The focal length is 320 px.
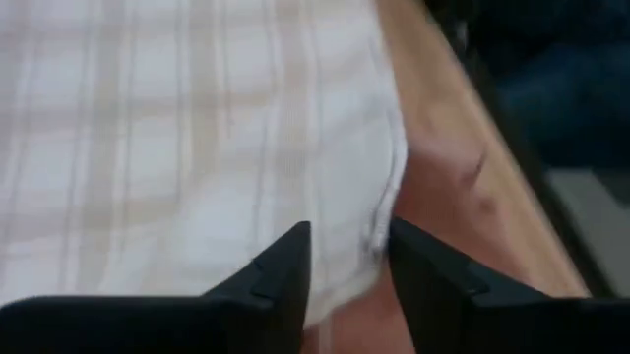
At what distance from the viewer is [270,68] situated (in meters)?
0.257

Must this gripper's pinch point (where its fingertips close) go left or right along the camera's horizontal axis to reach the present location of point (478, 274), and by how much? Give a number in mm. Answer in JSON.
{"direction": "right", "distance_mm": 23}

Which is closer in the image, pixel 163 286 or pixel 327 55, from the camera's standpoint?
pixel 163 286

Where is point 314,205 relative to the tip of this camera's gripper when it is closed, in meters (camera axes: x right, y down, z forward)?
(-0.012, -0.004, 0.088)

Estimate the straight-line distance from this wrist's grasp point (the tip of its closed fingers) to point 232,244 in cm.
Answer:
10.4

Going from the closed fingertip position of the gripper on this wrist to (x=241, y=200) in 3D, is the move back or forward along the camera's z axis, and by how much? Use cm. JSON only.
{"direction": "forward", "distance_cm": 9.7}

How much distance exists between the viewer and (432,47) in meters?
0.275

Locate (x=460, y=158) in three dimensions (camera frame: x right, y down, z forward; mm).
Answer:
(107, -16, 238)

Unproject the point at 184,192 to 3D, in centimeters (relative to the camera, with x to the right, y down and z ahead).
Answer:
(-9.0, 0.8, 21.4)

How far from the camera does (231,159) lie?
22.3 centimetres

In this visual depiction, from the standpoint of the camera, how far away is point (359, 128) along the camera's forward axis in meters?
0.233

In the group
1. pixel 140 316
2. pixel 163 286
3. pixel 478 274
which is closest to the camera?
pixel 140 316

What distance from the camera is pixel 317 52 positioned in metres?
0.265

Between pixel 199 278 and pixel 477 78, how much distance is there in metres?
0.263

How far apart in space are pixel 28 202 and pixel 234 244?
5.55 inches

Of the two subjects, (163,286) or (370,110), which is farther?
(370,110)

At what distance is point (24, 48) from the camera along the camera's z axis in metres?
0.239

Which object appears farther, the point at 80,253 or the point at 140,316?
the point at 80,253

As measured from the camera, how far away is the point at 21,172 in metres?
0.211

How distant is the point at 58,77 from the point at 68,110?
3.0 centimetres

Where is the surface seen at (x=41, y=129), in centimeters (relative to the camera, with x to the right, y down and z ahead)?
(-19.5, -3.6, 22.3)

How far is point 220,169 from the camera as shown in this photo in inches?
8.66

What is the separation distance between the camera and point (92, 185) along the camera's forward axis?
21.2 centimetres

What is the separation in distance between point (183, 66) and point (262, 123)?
83 millimetres

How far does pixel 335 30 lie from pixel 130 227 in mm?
221

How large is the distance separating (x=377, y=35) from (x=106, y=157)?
22.8cm

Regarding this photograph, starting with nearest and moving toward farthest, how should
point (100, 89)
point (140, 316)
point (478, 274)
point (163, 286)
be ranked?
point (140, 316)
point (478, 274)
point (163, 286)
point (100, 89)
